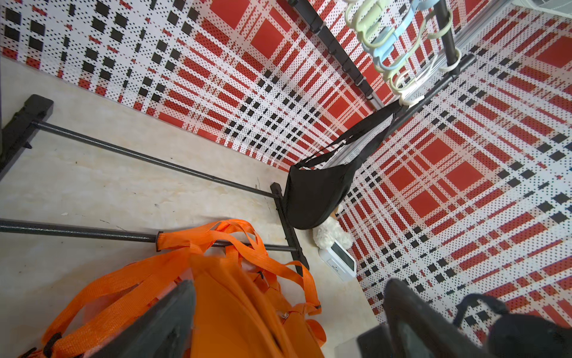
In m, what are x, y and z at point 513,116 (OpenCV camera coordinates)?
(0.666, -0.168, 0.594)

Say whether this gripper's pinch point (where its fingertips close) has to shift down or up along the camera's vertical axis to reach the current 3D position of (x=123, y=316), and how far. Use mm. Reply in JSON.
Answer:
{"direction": "down", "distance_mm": 102}

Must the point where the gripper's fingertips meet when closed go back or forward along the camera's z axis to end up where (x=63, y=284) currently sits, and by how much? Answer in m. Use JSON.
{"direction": "forward", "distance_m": 0.162}

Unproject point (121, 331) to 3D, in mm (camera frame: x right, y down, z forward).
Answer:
(-194, 167, 232)

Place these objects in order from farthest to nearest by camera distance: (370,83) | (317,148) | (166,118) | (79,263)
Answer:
(317,148), (370,83), (166,118), (79,263)

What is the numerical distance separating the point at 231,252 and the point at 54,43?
1.834 feet

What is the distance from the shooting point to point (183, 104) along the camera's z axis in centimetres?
60.6

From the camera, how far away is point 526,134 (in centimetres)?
56.7

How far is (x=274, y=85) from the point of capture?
2.138 feet

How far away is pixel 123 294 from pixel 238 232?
0.245 m

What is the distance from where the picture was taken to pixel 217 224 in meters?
0.447

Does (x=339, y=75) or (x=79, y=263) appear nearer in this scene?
(x=79, y=263)

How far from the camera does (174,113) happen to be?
61.5 cm

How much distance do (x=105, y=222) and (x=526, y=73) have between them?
1103 millimetres

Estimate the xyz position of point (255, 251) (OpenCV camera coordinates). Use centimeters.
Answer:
(-7.5, 15.5, 44.9)

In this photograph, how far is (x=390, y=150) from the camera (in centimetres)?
82.6

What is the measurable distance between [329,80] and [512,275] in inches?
28.68

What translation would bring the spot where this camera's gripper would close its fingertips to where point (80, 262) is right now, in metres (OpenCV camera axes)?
(-0.292, 0.061, 0.186)

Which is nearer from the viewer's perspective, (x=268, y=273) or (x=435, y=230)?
(x=268, y=273)

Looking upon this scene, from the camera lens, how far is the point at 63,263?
0.881 feet

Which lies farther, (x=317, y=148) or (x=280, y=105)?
(x=317, y=148)

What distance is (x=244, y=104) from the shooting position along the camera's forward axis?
66.9 centimetres

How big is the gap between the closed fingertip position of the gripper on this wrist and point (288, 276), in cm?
39.8

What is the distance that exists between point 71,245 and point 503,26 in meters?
1.221

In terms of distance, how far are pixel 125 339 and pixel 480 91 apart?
963 millimetres

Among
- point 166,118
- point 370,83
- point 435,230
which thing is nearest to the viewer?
point 166,118

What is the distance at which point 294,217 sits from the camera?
0.615 m
